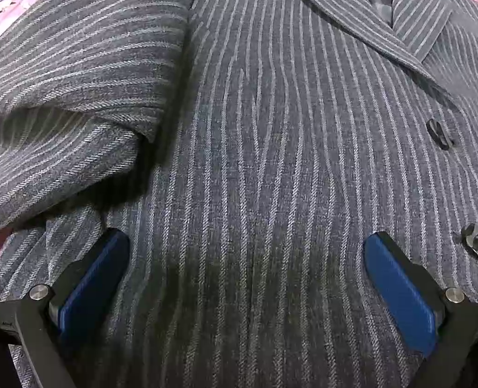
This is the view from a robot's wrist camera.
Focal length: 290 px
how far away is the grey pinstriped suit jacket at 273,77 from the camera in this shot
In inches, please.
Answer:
6.1 inches
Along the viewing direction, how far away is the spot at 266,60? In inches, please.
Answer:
6.4 inches
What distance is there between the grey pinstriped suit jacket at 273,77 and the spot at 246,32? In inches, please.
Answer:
2.0 inches
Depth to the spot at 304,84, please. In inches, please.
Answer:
6.0 inches
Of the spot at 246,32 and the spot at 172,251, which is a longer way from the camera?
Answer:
the spot at 246,32
